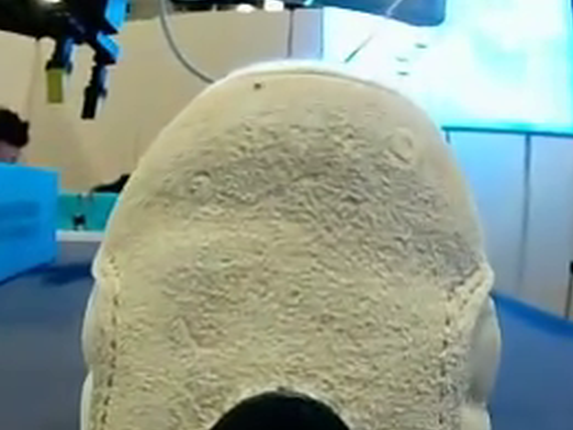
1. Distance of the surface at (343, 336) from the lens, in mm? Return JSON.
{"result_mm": 47}
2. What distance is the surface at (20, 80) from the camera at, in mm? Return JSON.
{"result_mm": 2466}
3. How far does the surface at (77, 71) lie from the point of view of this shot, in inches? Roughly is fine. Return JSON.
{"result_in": 98}
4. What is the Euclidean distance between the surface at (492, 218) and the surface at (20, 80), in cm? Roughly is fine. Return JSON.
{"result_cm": 284}
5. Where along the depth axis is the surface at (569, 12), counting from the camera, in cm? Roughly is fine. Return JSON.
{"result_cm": 136}
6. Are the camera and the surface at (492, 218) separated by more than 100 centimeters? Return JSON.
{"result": true}
